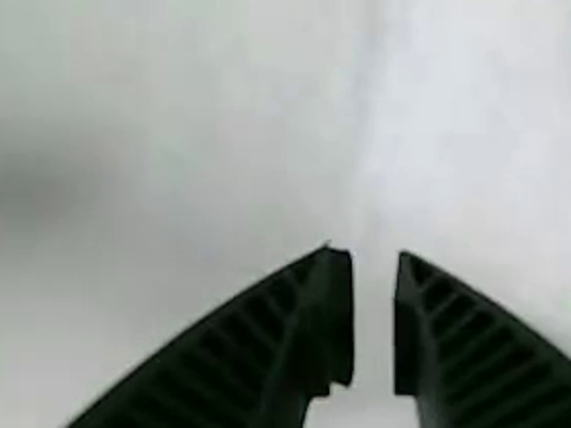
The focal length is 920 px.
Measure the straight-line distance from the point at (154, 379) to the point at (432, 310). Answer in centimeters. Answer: ~3.7 centimeters
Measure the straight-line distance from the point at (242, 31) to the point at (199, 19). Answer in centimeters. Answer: ~0.8 centimeters
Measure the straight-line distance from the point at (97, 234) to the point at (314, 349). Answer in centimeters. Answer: ~9.4 centimeters
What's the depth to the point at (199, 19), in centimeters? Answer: ~17.2 centimeters
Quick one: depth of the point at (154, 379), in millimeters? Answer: ~107 millimeters
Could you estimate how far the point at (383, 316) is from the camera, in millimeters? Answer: ~223 millimeters
